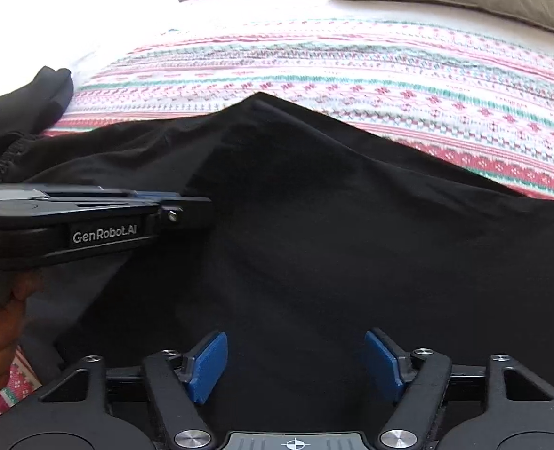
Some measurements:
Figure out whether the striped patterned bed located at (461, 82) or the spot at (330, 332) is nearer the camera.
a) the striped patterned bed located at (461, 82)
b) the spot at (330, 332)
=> b)
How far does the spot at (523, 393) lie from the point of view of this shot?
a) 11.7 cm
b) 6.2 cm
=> b)
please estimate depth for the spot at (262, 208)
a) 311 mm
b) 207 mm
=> b)
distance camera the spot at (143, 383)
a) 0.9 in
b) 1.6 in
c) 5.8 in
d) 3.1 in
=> d)
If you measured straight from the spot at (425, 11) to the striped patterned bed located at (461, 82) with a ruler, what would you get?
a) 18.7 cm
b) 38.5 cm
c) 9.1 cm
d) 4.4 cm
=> b)
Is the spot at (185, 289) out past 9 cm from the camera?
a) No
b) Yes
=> b)
